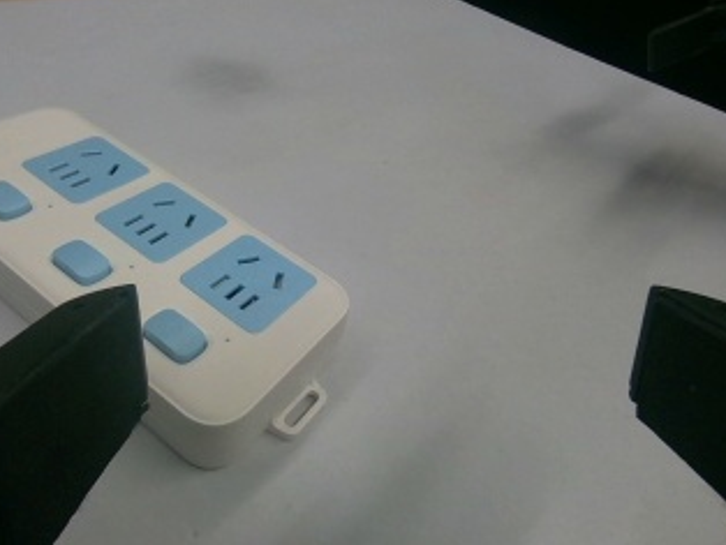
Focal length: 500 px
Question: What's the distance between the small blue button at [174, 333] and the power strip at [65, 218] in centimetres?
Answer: Approximately 6.5 centimeters.

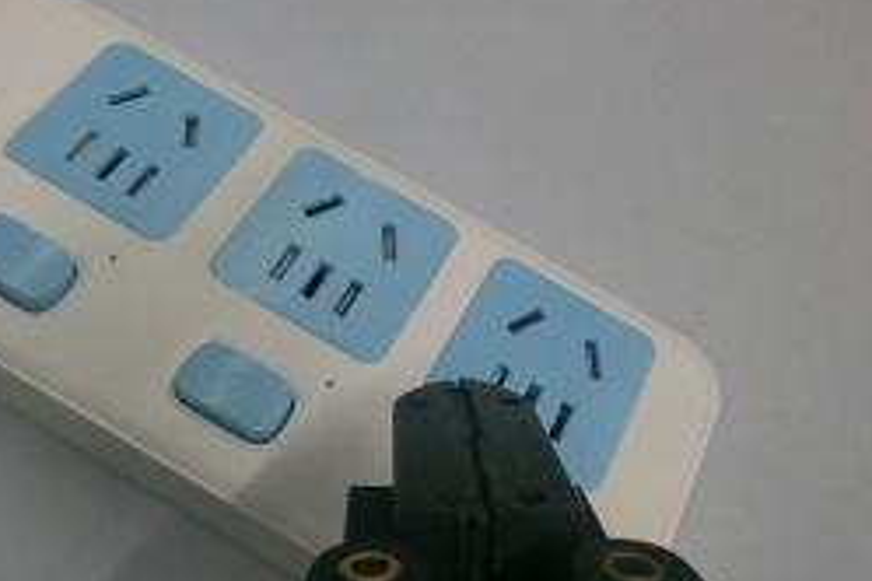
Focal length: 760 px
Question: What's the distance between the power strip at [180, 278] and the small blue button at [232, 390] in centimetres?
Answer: Approximately 2.3 centimeters.

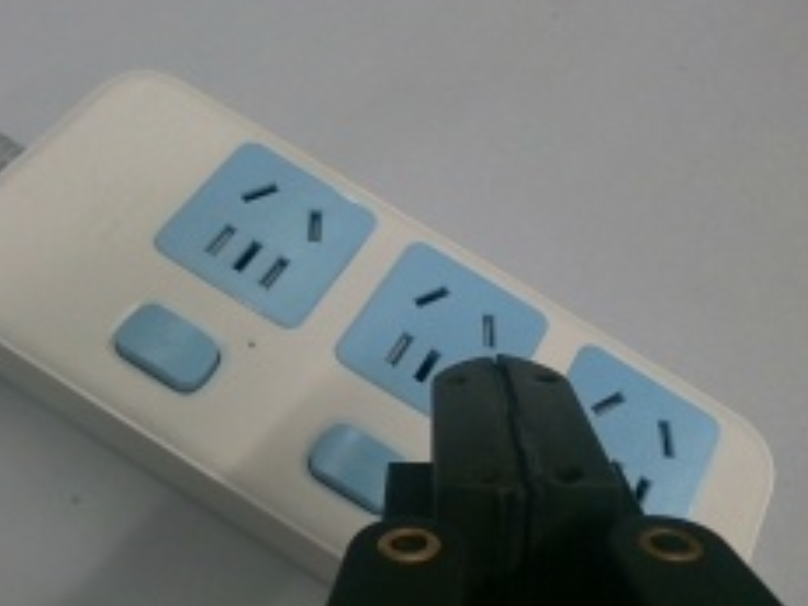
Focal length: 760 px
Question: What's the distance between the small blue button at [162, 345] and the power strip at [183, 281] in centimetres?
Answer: Approximately 1.5 centimeters.

